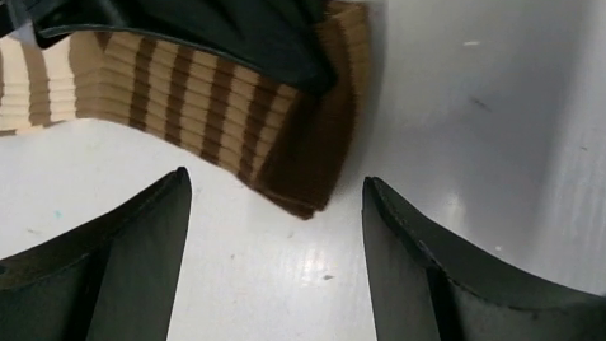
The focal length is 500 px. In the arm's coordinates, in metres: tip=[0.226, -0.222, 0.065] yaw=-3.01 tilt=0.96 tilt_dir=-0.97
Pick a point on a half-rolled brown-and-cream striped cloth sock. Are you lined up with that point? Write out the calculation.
Half-rolled brown-and-cream striped cloth sock: at (281, 139)
Where the gripper would land if lowered vertically: (346, 167)
Offset right in the picture ≈ -0.023 m
Offset up in the picture ≈ 0.010 m
Picture right, in the arm's axes = (cos(yaw), sin(yaw)) = (cos(-3.01), sin(-3.01)) = (-0.991, -0.131)
Picture up, in the arm's axes = (-sin(yaw), cos(yaw)) = (0.131, -0.991)
Move = offset right · picture right + offset up · picture up = -0.023 · (-0.991, -0.131) + 0.010 · (0.131, -0.991) = (0.024, -0.007) m
Goal = tip + move = (0.226, -0.222) + (0.024, -0.007) = (0.250, -0.229) m
Length of the move = √(0.024² + (-0.007)²) = 0.025 m
Lined up (within 0.02 m)? 0.025 ≥ 0.02, so no
